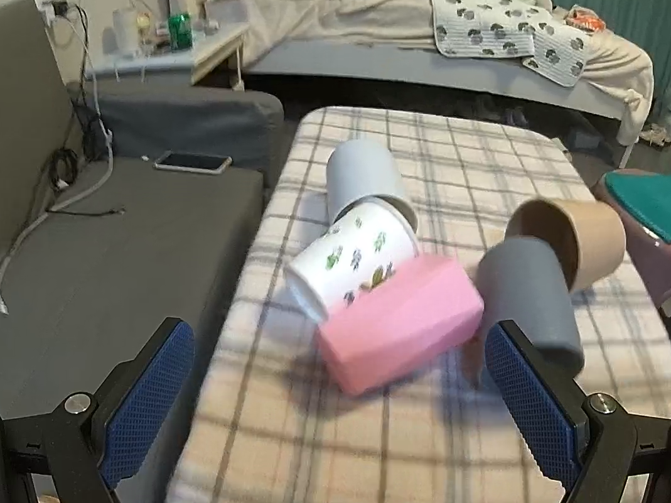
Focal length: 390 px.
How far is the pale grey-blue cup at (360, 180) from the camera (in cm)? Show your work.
Real span ≈ 6.4 cm
Edge pixels: (326, 182), (401, 178)
Span in the image = √((401 − 326)² + (182 − 178)²) = 75 px
Depth = focal length × real span ÷ span in the image = 390 × 6.4 ÷ 75 = 33.3 cm
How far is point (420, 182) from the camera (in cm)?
42.6
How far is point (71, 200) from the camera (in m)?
0.680
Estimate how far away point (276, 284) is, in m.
0.302
